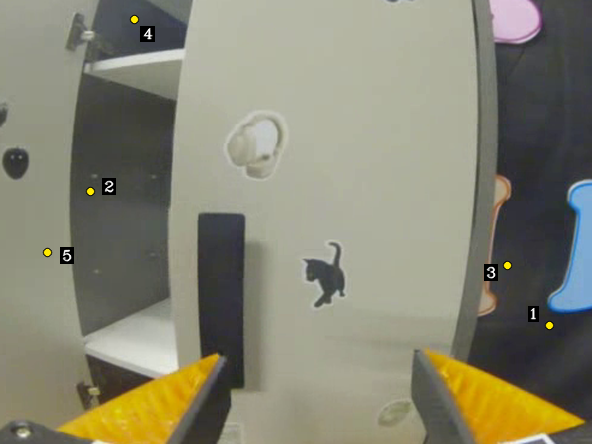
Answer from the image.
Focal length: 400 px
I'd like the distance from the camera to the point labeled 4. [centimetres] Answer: 50.2 cm.
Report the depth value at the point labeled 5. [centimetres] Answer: 41.6 cm.
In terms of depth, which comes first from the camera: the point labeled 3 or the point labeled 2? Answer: The point labeled 2.
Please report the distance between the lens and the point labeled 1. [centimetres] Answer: 70.0 cm.
